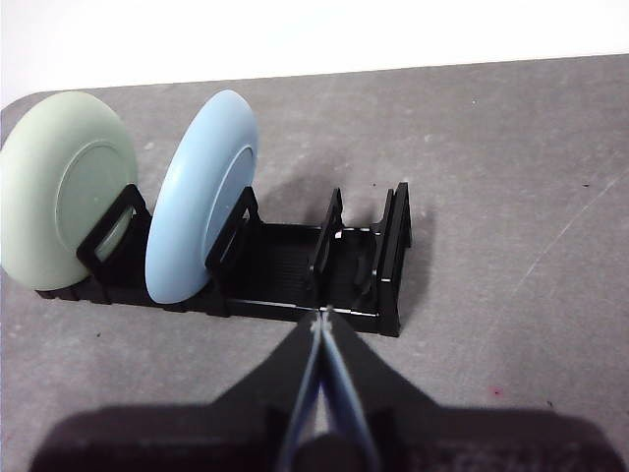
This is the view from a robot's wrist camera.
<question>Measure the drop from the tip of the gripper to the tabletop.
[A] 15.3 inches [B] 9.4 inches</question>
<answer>[B] 9.4 inches</answer>
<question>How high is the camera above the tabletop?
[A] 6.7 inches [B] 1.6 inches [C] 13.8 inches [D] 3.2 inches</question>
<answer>[C] 13.8 inches</answer>
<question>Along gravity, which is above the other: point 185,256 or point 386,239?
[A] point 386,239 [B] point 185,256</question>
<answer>[B] point 185,256</answer>
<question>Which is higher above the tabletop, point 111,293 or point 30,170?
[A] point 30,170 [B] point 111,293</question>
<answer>[A] point 30,170</answer>
